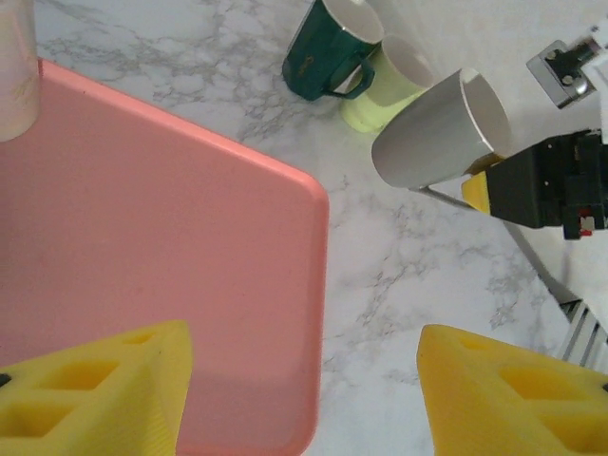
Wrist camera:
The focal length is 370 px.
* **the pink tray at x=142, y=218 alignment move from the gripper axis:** 0.13 meters left, then 0.07 meters down
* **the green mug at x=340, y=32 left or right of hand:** right
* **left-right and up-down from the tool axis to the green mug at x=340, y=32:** 0.03 meters right, then 0.06 meters up
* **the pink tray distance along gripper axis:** 0.19 meters
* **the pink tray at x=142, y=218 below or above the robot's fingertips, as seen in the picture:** above
